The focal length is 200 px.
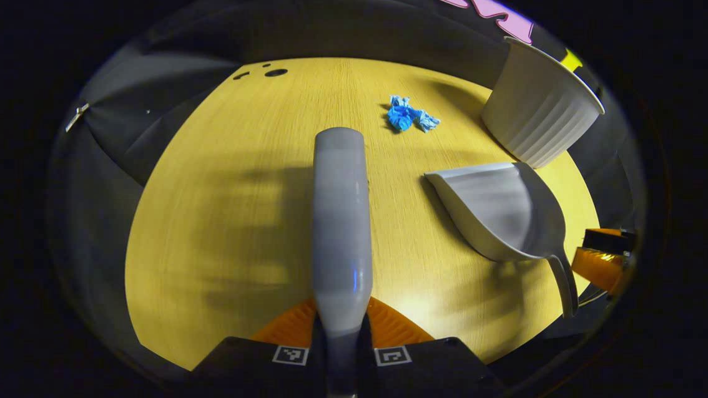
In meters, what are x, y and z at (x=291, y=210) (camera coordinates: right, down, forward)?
(-0.060, 0.012, 0.185)

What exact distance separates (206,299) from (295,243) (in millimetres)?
114

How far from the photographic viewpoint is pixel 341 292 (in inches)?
3.39

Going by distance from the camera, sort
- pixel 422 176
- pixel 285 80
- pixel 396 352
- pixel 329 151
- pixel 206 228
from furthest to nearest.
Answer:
pixel 285 80
pixel 422 176
pixel 206 228
pixel 329 151
pixel 396 352

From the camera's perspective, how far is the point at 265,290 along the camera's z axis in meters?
0.14

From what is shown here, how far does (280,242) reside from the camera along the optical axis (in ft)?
0.55

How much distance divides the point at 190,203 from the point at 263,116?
0.18 m

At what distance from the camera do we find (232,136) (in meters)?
0.23

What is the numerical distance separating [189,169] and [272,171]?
129 millimetres

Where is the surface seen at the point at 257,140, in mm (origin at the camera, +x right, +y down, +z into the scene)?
(-125, -89, 230)

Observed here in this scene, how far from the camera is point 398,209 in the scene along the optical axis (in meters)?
0.20

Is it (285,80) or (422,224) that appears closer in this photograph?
(422,224)

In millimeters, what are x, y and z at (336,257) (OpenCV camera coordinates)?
(-8, 33, 93)

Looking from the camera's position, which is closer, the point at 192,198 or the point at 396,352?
the point at 396,352

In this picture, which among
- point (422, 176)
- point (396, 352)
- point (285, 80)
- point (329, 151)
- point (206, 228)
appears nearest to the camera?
point (396, 352)

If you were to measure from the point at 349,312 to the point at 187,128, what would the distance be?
39.0 centimetres

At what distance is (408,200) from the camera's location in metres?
0.20

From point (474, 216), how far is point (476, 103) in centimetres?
40.4

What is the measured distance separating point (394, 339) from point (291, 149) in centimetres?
23.2

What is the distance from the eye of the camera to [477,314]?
14.4 cm

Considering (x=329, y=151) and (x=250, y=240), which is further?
(x=250, y=240)

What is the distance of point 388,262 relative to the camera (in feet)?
0.55

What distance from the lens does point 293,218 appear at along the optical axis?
181mm
